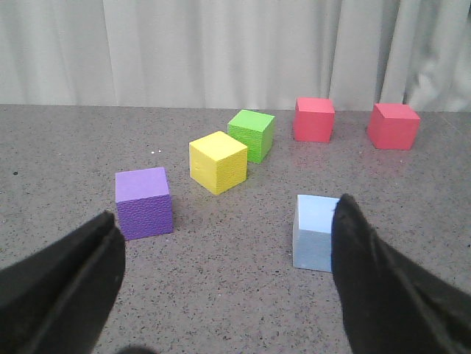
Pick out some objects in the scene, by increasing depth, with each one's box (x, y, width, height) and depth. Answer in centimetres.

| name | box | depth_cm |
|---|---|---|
| light blue cube | [293, 195, 46, 77] | 38.3 |
| purple cube | [116, 167, 57, 73] | 41.2 |
| yellow cube | [189, 131, 59, 64] | 48.6 |
| green cube | [227, 110, 48, 53] | 55.9 |
| red cube | [367, 103, 53, 47] | 61.6 |
| red cube | [293, 97, 42, 45] | 63.2 |

